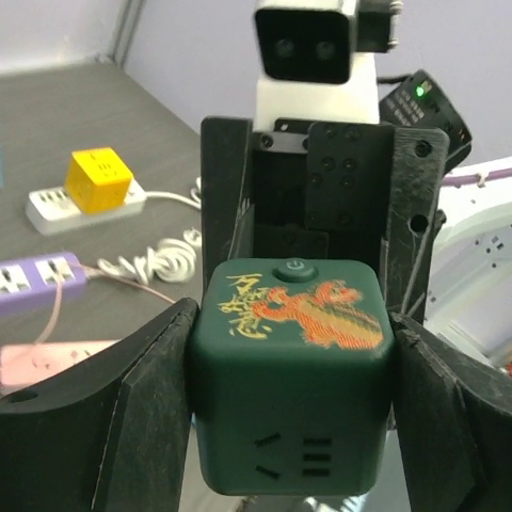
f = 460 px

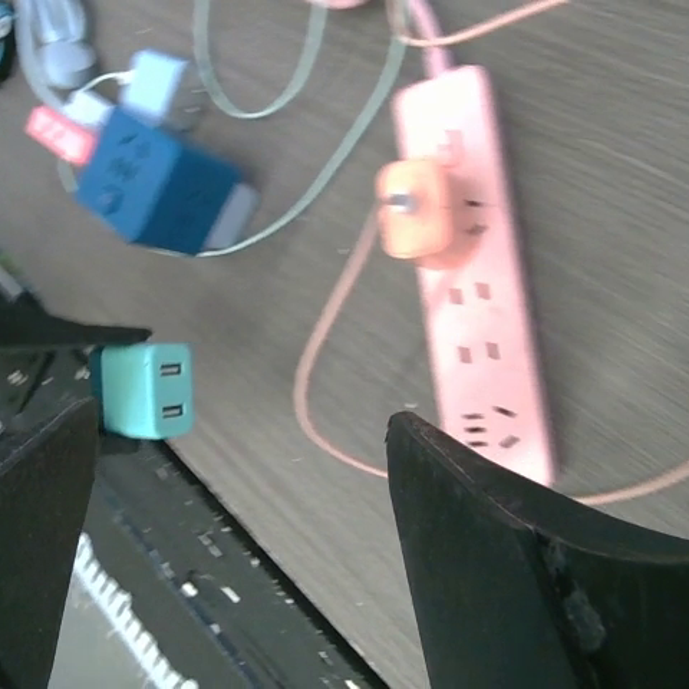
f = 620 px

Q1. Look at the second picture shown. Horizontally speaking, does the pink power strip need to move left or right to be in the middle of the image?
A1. left

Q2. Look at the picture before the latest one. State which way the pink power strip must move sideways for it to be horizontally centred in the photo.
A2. right

